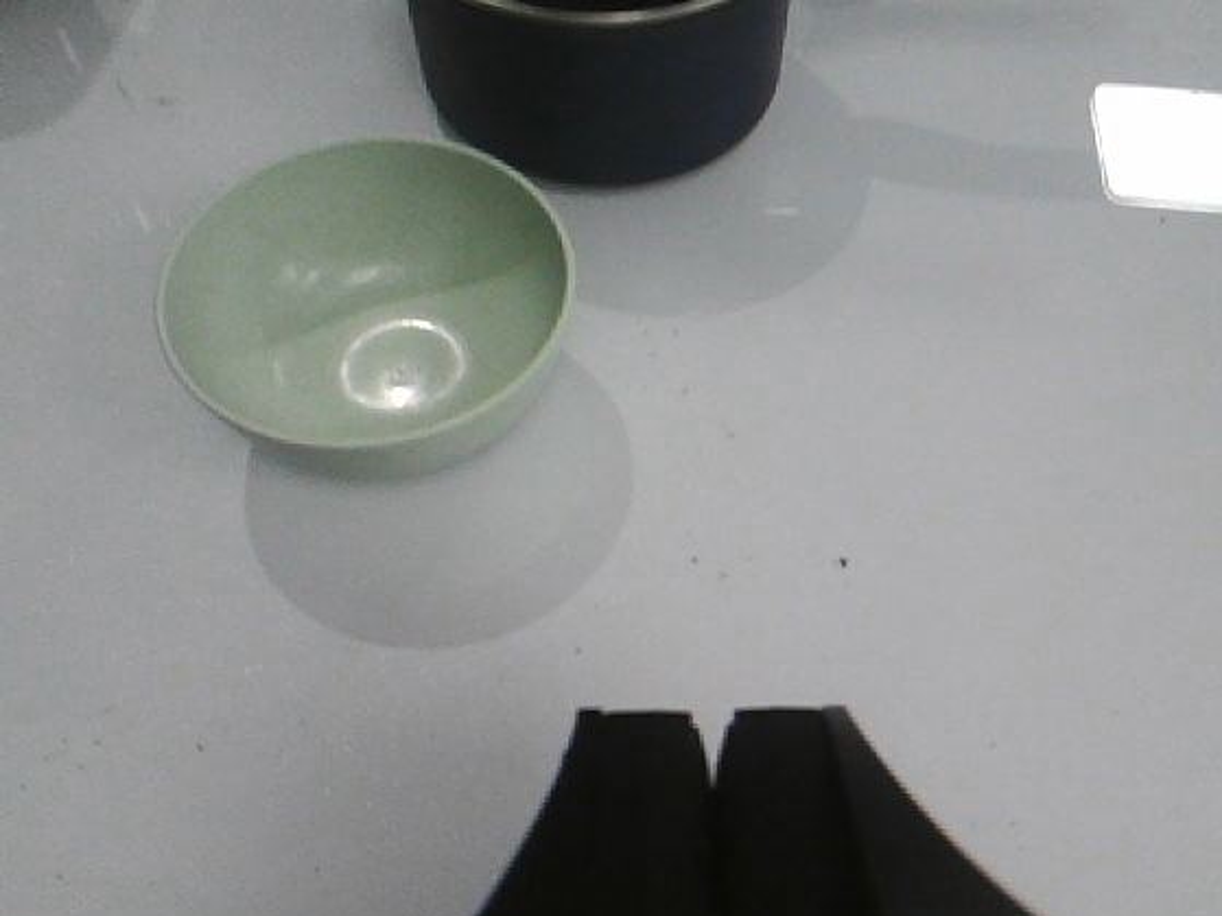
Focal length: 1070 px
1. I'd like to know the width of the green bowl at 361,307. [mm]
132 millimeters
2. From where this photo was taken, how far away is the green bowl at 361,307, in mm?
430 millimeters
